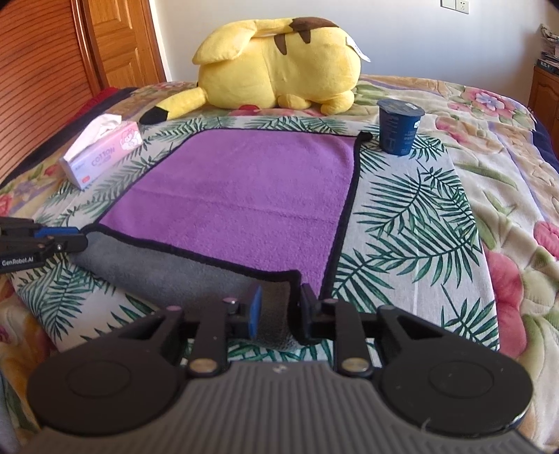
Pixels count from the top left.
Operator: what is distance of pixel (135, 44) to the camera
Roughly is fine.
Robot: 118cm
Operator: Tell me the distance between the camera and pixel (168, 75). Roughly is fine.
Robot: 156cm
Operator: How much distance separates the camera from pixel (327, 121)? Roughly is fine.
Robot: 41cm
Operator: Need the farther of pixel (109, 278) and pixel (223, 45) from the camera.
Robot: pixel (223, 45)
Operator: Depth reading at pixel (436, 277)? Roughly is fine.
Robot: 19cm
Operator: Guess how far pixel (176, 147) is from the lens. Roughly is fine.
Robot: 39cm
Operator: Distance, pixel (436, 277) to pixel (176, 147)? Roughly is fine.
Robot: 40cm
Operator: I'd like to know the distance between pixel (327, 121) and pixel (223, 45). Roughly is fine.
Robot: 29cm
